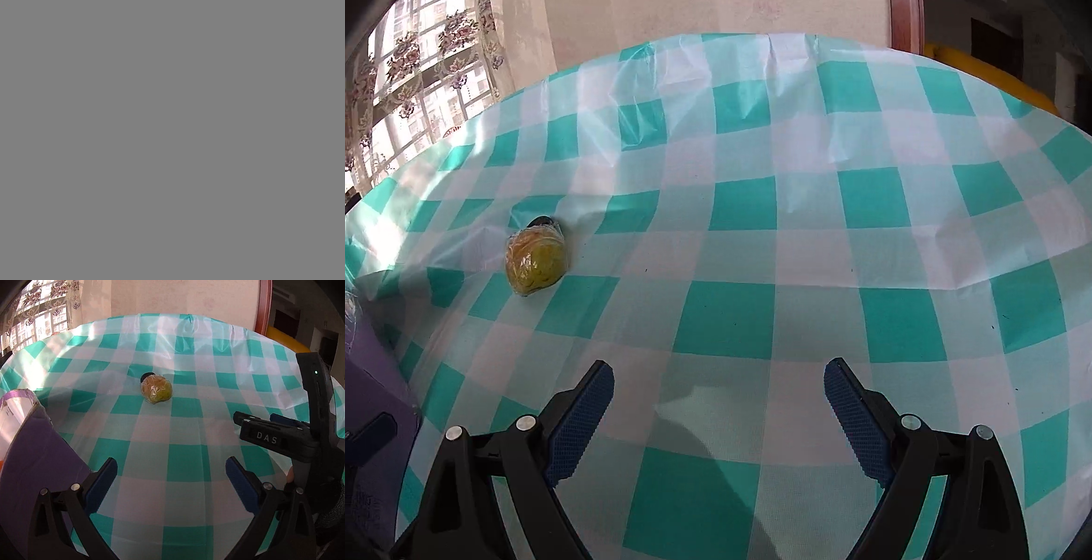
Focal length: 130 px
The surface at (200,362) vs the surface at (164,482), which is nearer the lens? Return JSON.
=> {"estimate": "surface at (164,482)"}
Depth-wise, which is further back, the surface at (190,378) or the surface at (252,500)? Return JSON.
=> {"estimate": "surface at (190,378)"}
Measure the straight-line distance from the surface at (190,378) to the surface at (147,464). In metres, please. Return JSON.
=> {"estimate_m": 0.246}
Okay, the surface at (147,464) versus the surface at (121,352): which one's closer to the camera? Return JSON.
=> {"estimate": "surface at (147,464)"}
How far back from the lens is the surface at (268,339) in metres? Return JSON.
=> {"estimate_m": 0.284}
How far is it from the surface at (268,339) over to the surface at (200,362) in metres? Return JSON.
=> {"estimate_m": 0.265}
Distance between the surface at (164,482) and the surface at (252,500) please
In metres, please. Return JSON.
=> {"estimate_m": 0.111}
